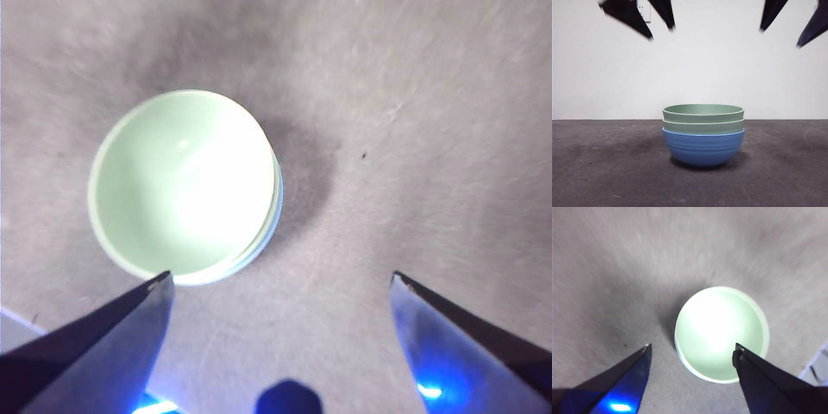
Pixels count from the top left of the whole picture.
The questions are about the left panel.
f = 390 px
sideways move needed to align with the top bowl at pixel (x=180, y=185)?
Left: 9.1 cm.
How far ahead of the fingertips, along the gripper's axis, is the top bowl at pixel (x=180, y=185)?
~21.7 cm.
